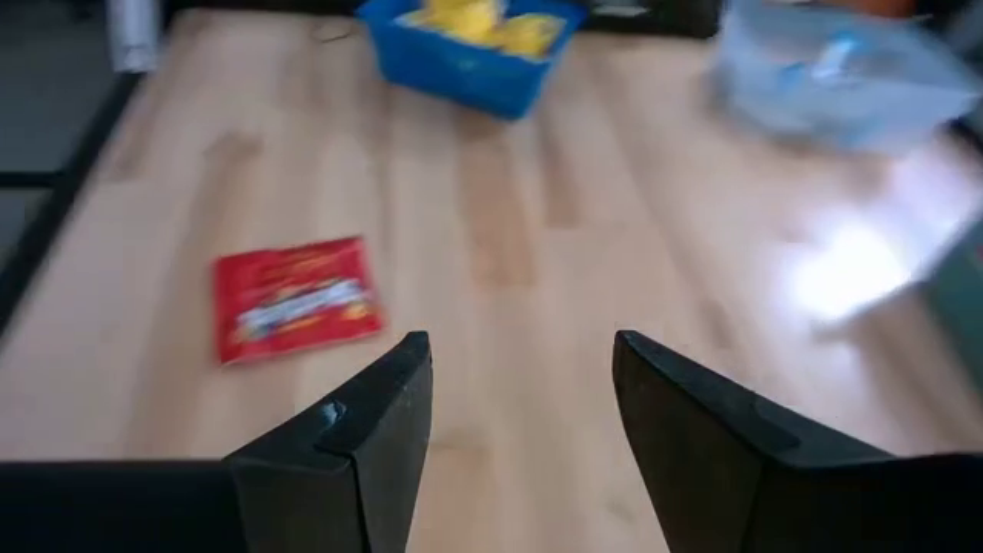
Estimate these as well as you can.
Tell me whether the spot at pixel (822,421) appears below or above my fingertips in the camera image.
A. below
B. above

A

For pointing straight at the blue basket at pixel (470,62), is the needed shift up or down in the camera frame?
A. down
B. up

B

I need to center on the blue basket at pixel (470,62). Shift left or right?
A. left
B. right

A

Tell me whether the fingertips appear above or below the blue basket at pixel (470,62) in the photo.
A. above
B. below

B

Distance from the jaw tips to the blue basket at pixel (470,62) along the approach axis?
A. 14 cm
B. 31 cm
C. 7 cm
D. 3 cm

B

